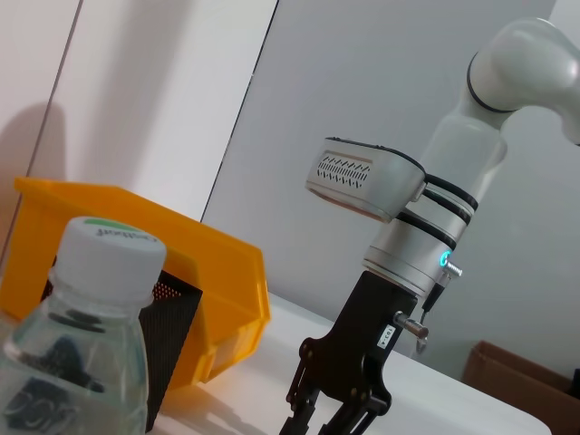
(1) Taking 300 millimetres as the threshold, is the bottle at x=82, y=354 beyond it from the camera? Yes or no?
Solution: No.
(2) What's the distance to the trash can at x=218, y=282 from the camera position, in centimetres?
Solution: Around 54.5 centimetres.
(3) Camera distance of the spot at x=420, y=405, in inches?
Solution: 25.0 inches or so.
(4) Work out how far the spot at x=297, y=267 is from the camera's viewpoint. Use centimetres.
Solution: Roughly 89.6 centimetres.
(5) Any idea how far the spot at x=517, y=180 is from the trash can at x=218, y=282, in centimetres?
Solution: I'd say 237.2 centimetres.
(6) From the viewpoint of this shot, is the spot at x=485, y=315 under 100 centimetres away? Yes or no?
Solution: No.
